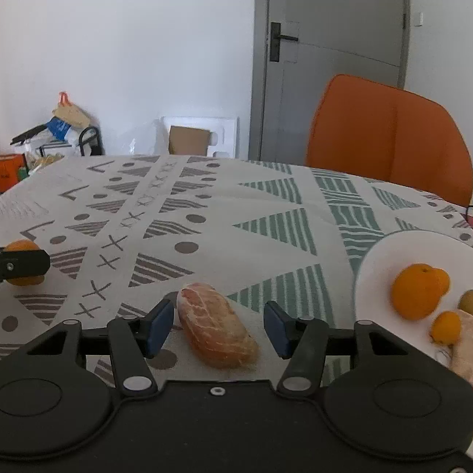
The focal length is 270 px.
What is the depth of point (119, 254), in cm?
21.4
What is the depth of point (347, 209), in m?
0.278
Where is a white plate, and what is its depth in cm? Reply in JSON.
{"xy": [381, 255], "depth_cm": 17.1}
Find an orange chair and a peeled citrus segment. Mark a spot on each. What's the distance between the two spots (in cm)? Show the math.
Orange chair: pixel (392, 135), depth ≈ 53.0 cm
Peeled citrus segment: pixel (215, 335), depth ≈ 13.9 cm
Difference in the image plane ≈ 52.7 cm
Depth difference = 53.0 - 13.9 = 39.1 cm
Distance = √(difference in the image plane² + depth difference²) = √(52.7² + 39.1²) = 65.6 cm
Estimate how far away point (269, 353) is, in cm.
15.0
